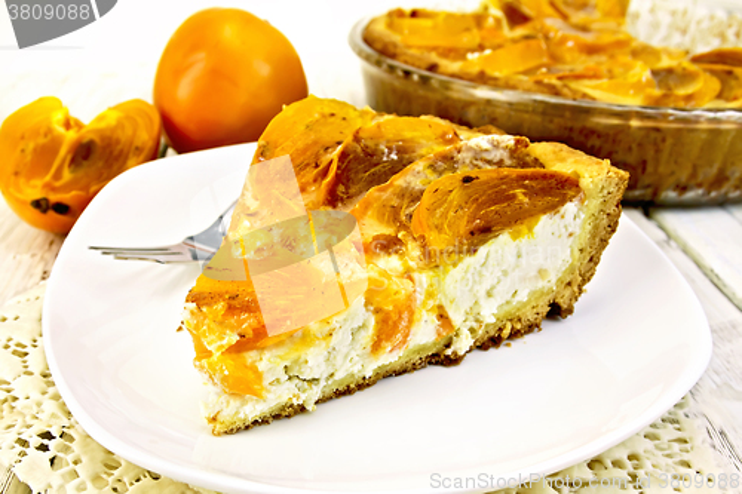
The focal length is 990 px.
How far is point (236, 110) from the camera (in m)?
0.394
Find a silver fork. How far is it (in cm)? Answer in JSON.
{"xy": [181, 248], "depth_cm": 32.6}
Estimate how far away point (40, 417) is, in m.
0.269
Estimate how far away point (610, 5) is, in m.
0.477
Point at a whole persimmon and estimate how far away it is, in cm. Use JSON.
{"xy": [224, 79], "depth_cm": 38.8}
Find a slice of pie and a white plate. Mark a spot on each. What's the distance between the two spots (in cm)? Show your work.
Slice of pie: at (392, 264), depth ≈ 27.9 cm
White plate: at (370, 425), depth ≈ 27.1 cm
Gap in the image plane ≈ 4.4 cm
Depth gap = 27.9 − 27.1 = 0.8 cm
Total distance = √(gap in the image plane² + depth gap²) = √(4.4² + 0.8²) = 4.5 cm
